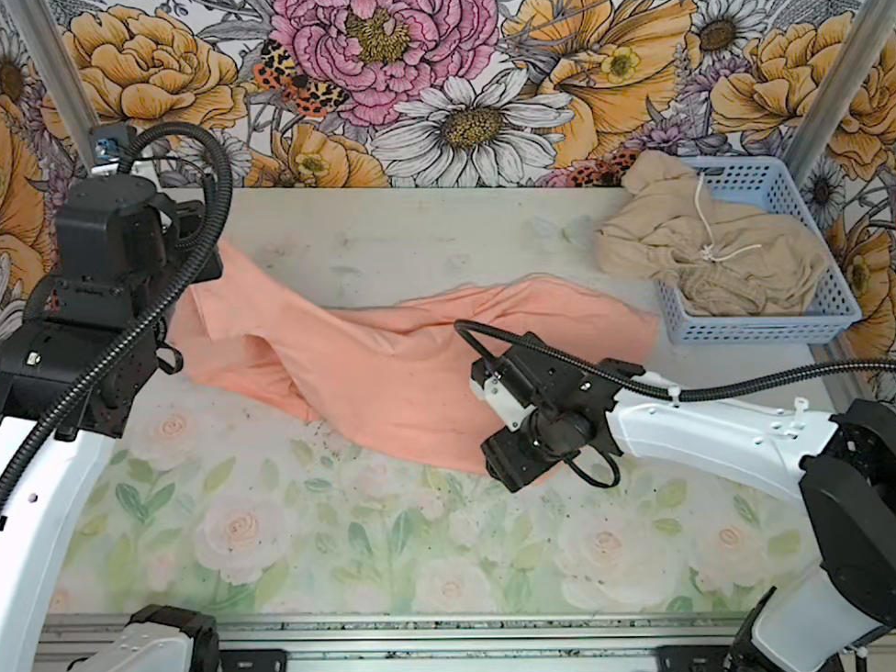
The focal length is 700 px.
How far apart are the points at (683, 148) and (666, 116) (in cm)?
8.3
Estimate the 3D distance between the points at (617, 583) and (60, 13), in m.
1.073
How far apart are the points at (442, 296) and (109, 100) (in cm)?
62.3
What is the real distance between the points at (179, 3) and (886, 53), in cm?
102.0
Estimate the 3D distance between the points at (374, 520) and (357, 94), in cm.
64.1
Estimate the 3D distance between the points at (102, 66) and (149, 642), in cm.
82.1
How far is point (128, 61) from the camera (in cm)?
106.8
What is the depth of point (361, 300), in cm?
109.3
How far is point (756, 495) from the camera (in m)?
0.892
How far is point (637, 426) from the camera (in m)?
0.600
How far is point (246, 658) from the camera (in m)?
0.768
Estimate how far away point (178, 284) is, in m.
0.426
